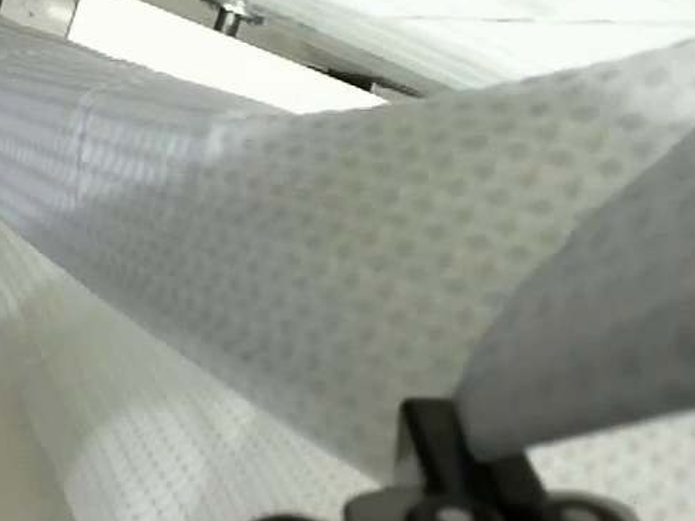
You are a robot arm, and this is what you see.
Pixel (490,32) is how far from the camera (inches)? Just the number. 28
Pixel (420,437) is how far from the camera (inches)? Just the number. 6
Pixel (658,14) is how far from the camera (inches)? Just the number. 20
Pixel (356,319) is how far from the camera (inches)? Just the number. 7
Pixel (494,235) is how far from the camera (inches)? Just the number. 7
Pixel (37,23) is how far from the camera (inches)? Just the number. 55
